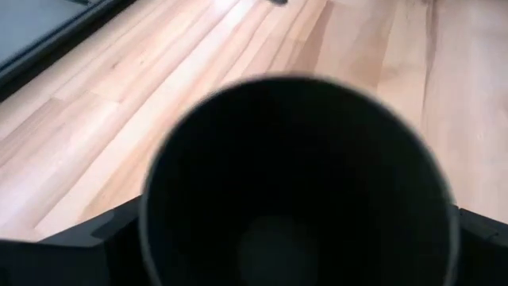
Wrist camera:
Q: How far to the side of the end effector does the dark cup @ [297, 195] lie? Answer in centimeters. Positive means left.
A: -1.2
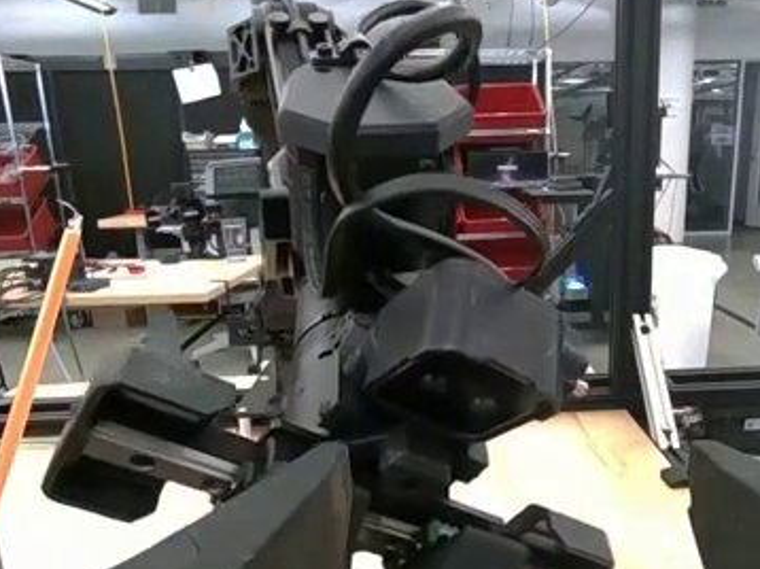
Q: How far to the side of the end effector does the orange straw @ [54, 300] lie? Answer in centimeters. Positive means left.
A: +17.4
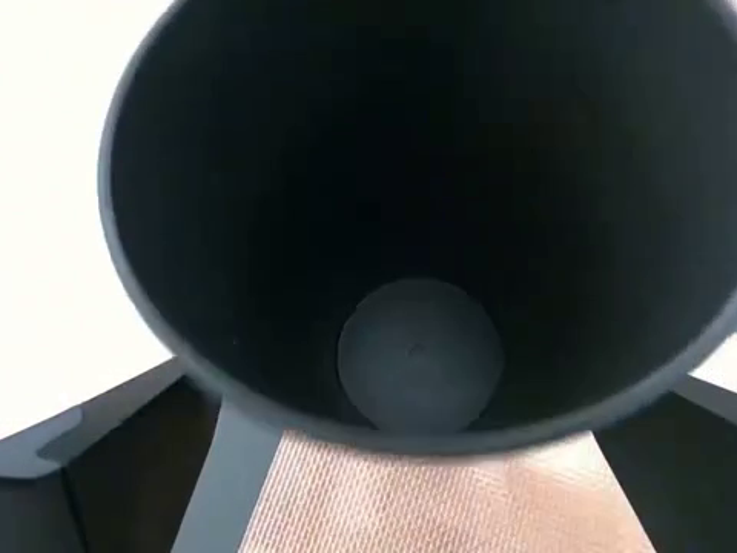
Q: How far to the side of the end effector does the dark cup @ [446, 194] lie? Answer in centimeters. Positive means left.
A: -1.2
